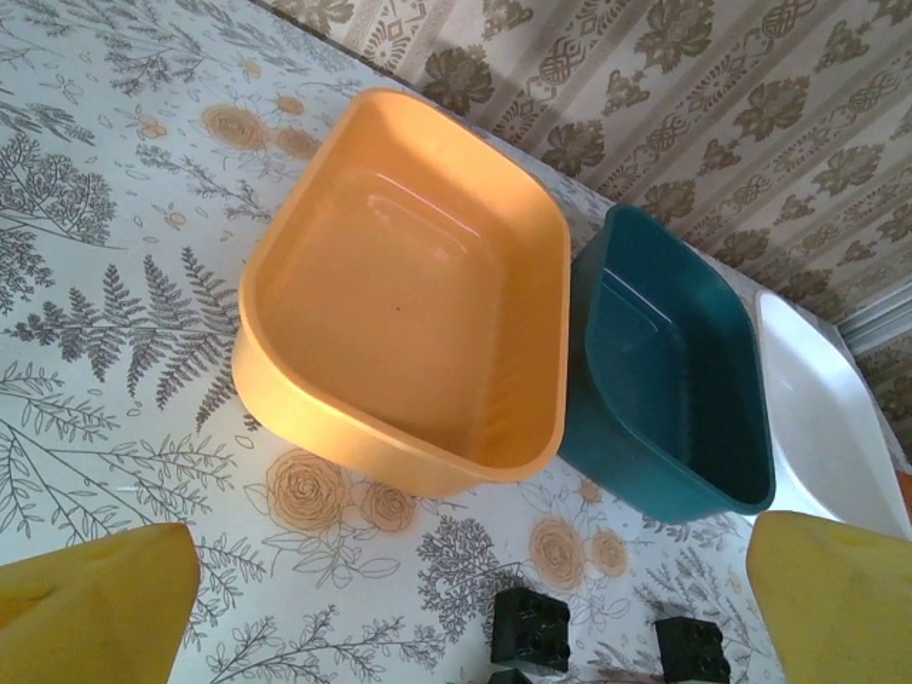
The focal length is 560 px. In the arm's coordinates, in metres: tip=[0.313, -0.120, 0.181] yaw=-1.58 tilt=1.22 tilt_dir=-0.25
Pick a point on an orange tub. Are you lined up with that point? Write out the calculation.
Orange tub: at (413, 285)
Where the gripper would land if it went straight down: (225, 683)
Error right in the image ~ 0.058 m
Error up in the image ~ 0.225 m
Image right, in the arm's axes = (cos(yaw), sin(yaw)) = (cos(-1.58), sin(-1.58)) = (-0.009, -1.000)
Image up, in the arm's axes = (-sin(yaw), cos(yaw)) = (1.000, -0.009)
Move = error right * image right + error up * image up = 0.058 * (-0.009, -1.000) + 0.225 * (1.000, -0.009) = (0.224, -0.060) m
Target = tip + move = (0.313, -0.120) + (0.224, -0.060) = (0.537, -0.180) m
Distance to move = sqrt(0.224**2 + (-0.060)**2) = 0.232 m
Lined up (within 0.02 m)? 0.232 >= 0.02, so no
